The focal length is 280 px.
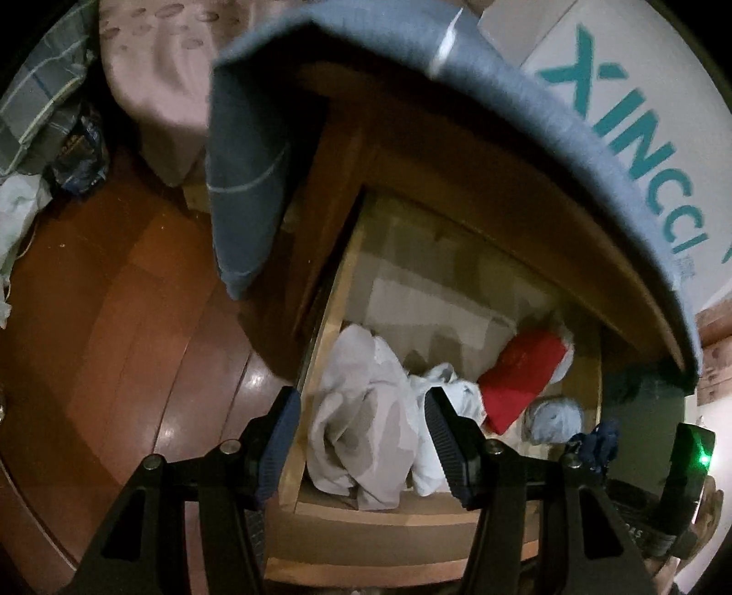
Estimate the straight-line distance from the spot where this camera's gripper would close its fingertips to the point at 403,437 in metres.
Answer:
0.058

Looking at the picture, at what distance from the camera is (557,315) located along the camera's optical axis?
1.109 feet

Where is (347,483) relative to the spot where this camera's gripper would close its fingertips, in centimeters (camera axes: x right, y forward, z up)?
(-0.8, 1.0, -6.3)

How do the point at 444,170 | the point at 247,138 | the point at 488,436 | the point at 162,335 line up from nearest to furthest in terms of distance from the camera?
the point at 247,138, the point at 444,170, the point at 488,436, the point at 162,335

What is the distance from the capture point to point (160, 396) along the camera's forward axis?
14.71 inches

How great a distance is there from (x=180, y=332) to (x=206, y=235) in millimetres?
197

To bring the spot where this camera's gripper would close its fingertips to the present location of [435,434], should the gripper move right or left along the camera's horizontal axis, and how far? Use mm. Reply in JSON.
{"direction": "right", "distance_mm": 29}

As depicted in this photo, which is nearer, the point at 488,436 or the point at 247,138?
the point at 247,138

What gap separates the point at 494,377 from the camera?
0.258 m

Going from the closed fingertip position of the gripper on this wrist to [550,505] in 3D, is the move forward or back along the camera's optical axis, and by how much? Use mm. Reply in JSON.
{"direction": "back", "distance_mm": 77}

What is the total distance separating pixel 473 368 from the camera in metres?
0.280

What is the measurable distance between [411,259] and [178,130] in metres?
0.403

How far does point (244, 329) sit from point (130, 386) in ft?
0.810

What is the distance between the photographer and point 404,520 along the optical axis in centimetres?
15.0

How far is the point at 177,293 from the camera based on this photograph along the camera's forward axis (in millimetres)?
431

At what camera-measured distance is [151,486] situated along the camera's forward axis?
0.049m

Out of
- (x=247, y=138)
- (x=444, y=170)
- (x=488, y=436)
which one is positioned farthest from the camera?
(x=488, y=436)

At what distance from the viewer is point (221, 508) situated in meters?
0.049

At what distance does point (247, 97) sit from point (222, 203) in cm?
6.4

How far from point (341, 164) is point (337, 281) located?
3.18 inches

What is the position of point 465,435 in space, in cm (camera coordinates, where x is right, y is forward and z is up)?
(3.4, 8.0, -3.9)

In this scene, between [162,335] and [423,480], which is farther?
[162,335]

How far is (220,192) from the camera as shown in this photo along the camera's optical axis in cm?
10.5

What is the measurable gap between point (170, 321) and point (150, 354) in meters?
0.071

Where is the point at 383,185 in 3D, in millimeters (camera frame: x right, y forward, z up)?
(11, 131, 66)

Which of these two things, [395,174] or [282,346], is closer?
[395,174]

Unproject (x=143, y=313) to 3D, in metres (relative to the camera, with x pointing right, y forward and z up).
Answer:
(-0.398, 0.399, 0.001)
